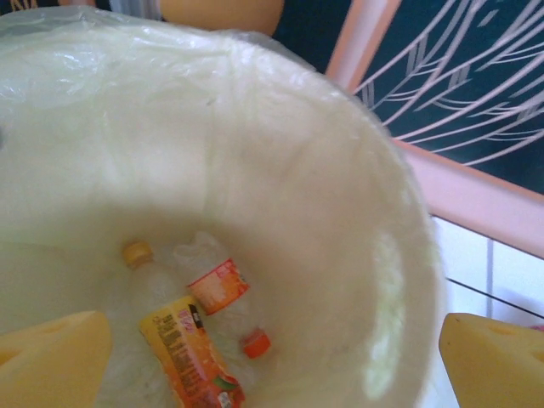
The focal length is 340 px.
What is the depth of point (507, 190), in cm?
45.7
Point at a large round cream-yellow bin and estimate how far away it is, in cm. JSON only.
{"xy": [399, 255], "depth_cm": 17.7}
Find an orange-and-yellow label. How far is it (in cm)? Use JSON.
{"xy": [191, 357], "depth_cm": 33.2}
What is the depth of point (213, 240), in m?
0.387
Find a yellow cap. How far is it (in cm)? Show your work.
Location: (137, 252)
Edges: (124, 259), (149, 248)
Size in pixels = √((149 − 124)² + (259 − 248)²) = 27 px
True size ≈ 3.0 cm
Depth = focal length × true size ÷ size in pixels = 340 × 3.0 ÷ 27 = 37.8 cm
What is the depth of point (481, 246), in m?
0.525
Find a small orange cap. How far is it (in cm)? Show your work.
Location: (254, 342)
Edges: (246, 354), (266, 334)
Size in pixels = √((266 − 246)² + (354 − 334)²) = 28 px
True size ≈ 3.1 cm
Depth = focal length × true size ÷ size in pixels = 340 × 3.1 ÷ 28 = 37.6 cm
